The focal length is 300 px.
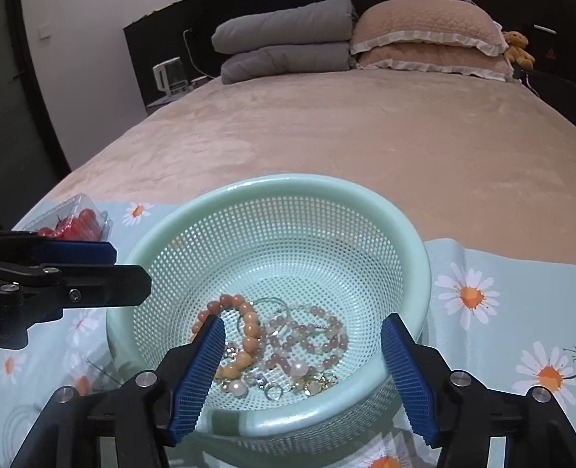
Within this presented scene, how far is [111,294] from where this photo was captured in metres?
0.115

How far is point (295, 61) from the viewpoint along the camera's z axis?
1.136m

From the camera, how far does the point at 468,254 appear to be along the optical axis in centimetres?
24.3

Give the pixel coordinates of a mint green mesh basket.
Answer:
(417, 256)

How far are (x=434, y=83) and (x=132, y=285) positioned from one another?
40.25 inches

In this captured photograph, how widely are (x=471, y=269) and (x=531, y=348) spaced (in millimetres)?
91

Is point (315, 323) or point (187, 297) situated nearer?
point (315, 323)

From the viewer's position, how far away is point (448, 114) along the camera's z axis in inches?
21.48

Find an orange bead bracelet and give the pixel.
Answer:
[246, 324]

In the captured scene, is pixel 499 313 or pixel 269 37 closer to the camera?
pixel 499 313

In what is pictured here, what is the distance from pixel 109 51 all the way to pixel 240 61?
1276 millimetres

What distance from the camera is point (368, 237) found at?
229mm

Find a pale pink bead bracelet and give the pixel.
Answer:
[304,335]

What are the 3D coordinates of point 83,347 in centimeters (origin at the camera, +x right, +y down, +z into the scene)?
(-20.2, 10.9, 23.0)

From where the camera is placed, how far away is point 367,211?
218 millimetres

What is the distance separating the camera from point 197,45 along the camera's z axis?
5.275 feet

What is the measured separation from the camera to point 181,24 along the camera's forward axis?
1.542 metres

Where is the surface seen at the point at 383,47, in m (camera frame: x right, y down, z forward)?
(0.391, -0.791, 1.046)

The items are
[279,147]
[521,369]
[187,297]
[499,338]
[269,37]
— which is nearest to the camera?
[521,369]

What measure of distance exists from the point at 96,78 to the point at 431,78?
6.697 feet

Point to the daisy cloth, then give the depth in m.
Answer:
(544, 310), 0.176 m
